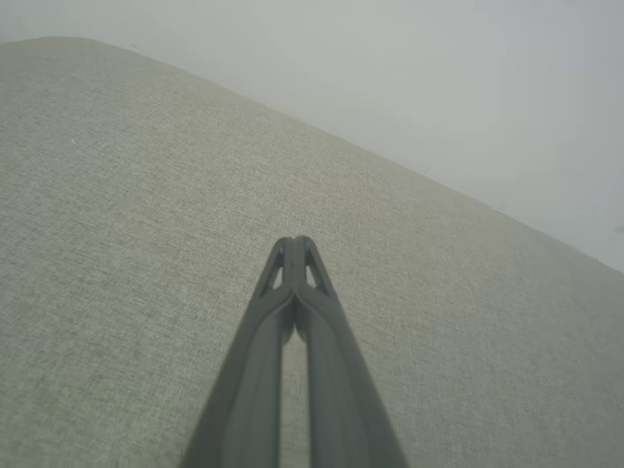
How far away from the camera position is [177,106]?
342 mm

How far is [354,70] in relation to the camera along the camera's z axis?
58.0cm

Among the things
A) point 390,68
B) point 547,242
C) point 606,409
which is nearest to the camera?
point 606,409

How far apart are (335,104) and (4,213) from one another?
55.7 centimetres

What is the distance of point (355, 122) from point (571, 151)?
434mm

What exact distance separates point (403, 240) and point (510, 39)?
1.506ft

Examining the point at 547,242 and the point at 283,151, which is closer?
the point at 283,151

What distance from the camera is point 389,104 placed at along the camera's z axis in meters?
0.609

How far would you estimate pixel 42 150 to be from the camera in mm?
225

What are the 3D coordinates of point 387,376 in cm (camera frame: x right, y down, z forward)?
(4.9, 9.3, 20.9)

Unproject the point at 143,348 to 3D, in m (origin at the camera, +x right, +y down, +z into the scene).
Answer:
(-0.089, 0.061, 0.167)

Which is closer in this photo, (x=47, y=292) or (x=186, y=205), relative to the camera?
(x=47, y=292)

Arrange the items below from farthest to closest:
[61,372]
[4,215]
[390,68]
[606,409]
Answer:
[390,68]
[606,409]
[4,215]
[61,372]

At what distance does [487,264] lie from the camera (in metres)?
0.342

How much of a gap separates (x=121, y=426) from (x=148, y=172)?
0.178 meters

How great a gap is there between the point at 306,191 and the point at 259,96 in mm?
416

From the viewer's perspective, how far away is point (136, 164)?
0.250 meters

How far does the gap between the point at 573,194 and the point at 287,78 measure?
25.80 inches

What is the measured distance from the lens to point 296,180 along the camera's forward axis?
12.49 inches

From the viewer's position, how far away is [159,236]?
212 mm

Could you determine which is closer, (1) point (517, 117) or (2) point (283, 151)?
(2) point (283, 151)

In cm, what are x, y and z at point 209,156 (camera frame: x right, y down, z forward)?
(-9.5, -7.3, 29.2)

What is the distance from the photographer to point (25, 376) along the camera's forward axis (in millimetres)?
141
